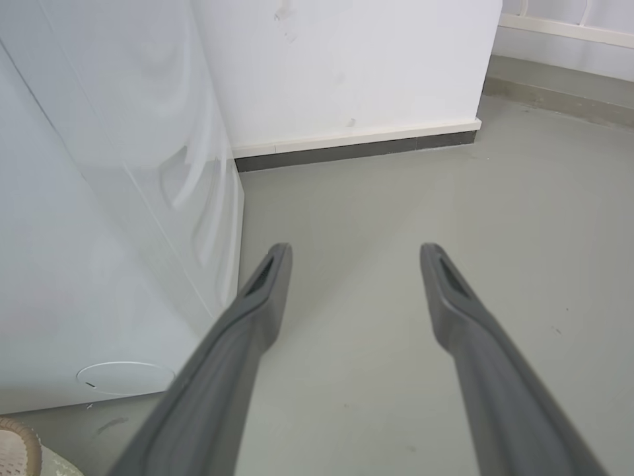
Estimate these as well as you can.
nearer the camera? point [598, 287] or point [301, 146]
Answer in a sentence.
Weighing point [598, 287] against point [301, 146] for camera distance, the nearer is point [598, 287].
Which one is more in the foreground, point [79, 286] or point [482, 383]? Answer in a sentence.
Comparing point [79, 286] and point [482, 383], the smaller distance from the camera belongs to point [482, 383].
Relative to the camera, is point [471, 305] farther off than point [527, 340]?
No
